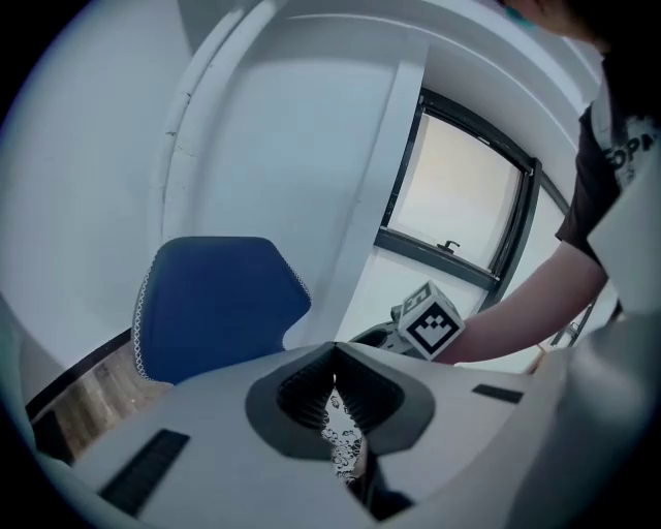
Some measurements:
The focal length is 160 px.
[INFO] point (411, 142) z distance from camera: 61.1 cm
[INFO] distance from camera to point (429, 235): 77.3 cm
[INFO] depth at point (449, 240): 75.6 cm
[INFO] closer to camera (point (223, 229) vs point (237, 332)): point (237, 332)
